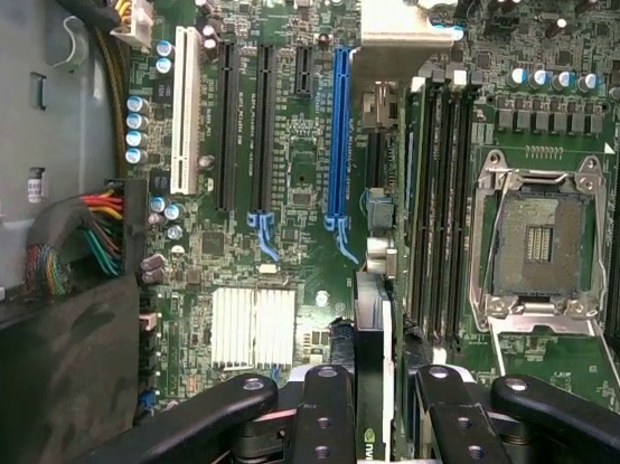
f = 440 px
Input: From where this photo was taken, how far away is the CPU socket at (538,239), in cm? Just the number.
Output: 25
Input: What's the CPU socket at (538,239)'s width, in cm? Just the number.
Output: 8
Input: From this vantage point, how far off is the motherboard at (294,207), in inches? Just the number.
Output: 10
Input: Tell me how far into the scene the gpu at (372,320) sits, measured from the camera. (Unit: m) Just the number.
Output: 0.14
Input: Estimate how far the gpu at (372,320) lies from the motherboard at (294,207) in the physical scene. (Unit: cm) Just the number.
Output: 12
